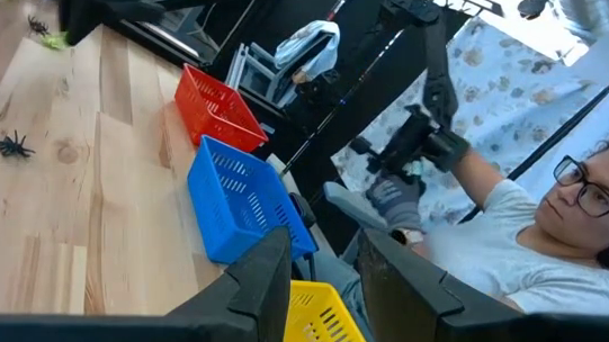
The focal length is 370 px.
The approach depth from the fingertips to the black spider at (8, 146) is about 19.4 centimetres.
Along where the gripper points, the separation between its tips and the blue basket at (243, 206) is 34.1 centimetres.
For alignment with the black spider at (8, 146), the direction of travel is left.
To line up with the blue basket at (243, 206), the gripper must shift left.
